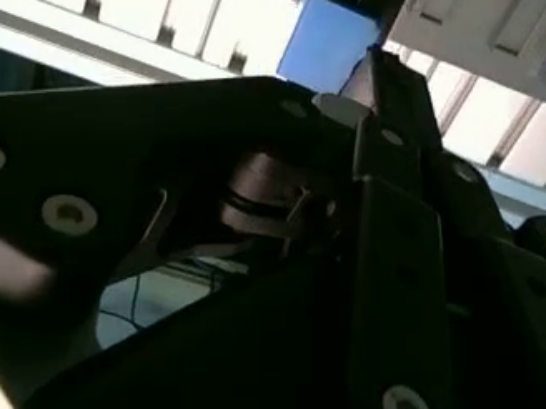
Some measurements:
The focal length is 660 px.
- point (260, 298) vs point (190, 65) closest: Point (260, 298)
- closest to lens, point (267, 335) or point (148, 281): Point (267, 335)
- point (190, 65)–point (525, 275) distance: 289 millimetres
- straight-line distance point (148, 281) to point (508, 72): 1183 millimetres
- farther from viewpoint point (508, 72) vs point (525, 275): Point (508, 72)
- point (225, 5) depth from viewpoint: 336 millimetres
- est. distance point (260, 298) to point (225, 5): 277 millimetres
